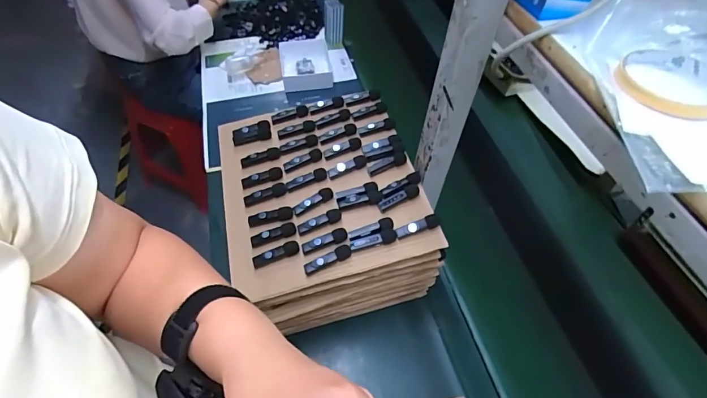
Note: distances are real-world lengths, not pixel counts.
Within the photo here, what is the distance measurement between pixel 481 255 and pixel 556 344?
20.8 cm

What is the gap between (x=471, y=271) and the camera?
728 millimetres

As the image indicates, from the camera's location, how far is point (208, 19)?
1060mm

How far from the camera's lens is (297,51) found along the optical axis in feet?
3.526

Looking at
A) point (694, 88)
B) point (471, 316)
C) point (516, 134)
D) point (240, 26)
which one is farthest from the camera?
point (240, 26)

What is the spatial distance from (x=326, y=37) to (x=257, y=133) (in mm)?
577

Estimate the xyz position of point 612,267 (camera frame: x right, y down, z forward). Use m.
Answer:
(0.496, 0.131, 0.756)

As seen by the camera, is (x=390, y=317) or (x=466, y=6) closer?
(x=466, y=6)

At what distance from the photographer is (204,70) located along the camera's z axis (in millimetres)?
1085

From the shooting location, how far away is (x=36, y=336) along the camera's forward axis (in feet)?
0.650

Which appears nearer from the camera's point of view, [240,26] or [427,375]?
[427,375]

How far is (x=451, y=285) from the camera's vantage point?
2.279 feet

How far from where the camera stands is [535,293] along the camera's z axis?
0.777 metres

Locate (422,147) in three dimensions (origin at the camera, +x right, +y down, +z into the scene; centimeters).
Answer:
(10.5, -7.9, 59.9)

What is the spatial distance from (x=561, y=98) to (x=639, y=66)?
6.2 centimetres

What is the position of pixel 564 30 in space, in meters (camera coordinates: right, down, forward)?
(0.194, -0.155, 0.364)

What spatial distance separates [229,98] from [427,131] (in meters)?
0.631

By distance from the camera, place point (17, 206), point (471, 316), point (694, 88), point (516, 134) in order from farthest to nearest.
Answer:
point (516, 134) > point (471, 316) > point (694, 88) > point (17, 206)

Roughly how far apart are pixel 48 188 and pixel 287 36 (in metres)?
1.014

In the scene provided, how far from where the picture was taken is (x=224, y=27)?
1.219 m

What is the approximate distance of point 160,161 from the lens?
1.568 meters

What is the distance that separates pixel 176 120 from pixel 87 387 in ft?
4.106

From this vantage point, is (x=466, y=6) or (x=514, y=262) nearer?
(x=466, y=6)
